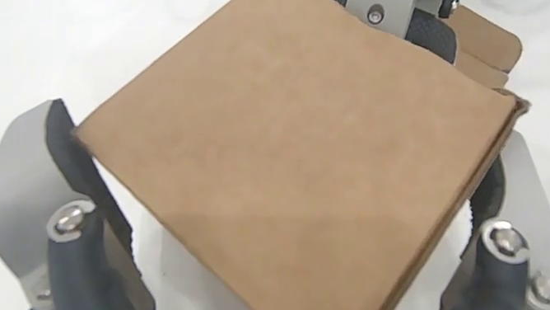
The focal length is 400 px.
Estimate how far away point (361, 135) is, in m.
0.10
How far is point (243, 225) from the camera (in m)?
0.09
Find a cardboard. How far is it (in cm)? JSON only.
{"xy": [310, 152], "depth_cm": 9.4}
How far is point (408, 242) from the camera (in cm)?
8.8
